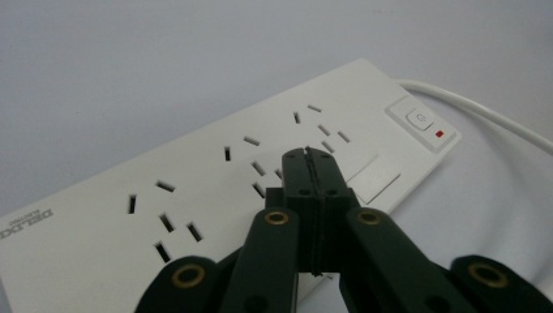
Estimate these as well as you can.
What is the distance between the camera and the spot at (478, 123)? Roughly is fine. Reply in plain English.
From the look of it, the spot at (478, 123) is 22 centimetres from the camera.
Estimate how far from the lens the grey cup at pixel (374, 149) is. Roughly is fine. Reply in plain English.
The camera can't see the grey cup from here.
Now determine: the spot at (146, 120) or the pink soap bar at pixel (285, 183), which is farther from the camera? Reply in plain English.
No pink soap bar in view, so I can't say.
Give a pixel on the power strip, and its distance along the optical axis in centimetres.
(215, 176), 12 centimetres
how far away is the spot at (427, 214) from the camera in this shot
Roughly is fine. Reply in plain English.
From the lens, the spot at (427, 214) is about 16 centimetres away.
